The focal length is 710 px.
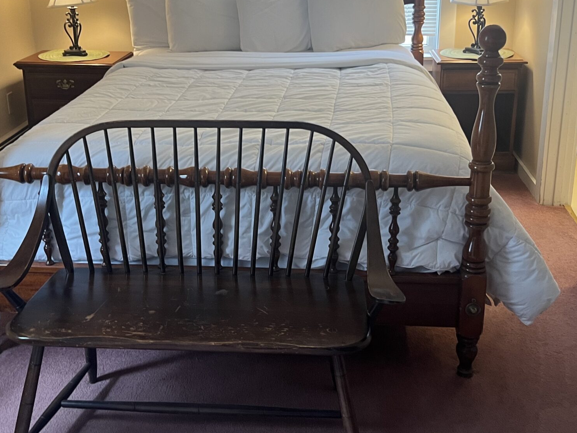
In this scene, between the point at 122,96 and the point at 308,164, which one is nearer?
the point at 308,164

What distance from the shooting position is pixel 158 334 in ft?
5.54

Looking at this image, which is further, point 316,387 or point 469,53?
point 469,53

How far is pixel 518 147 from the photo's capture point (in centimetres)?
397

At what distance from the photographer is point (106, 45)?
4.22 m

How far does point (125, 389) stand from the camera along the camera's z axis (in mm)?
2224

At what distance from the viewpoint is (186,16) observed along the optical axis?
3.57m

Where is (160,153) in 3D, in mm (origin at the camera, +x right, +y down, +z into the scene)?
(-390, -193, 2133)

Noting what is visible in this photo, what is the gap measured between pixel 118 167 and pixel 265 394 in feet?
2.68

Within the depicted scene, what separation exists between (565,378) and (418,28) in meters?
2.16

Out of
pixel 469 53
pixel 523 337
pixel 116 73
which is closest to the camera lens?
pixel 523 337

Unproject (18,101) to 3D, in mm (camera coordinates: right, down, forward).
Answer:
(-1619, -690, 4160)

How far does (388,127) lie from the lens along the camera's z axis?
2278 mm

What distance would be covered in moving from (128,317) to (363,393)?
0.80 metres

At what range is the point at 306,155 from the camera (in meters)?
2.03

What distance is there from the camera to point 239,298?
1.86 metres

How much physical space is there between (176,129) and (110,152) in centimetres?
29

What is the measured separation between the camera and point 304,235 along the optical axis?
2110mm

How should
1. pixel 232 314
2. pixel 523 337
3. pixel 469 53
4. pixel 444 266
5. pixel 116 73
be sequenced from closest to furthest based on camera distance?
pixel 232 314 → pixel 444 266 → pixel 523 337 → pixel 116 73 → pixel 469 53

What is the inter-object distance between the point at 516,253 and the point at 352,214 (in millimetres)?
487

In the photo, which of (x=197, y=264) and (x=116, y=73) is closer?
(x=197, y=264)

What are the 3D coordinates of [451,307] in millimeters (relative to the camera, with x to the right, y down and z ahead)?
(486, 268, 2151)

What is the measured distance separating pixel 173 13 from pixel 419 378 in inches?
89.7
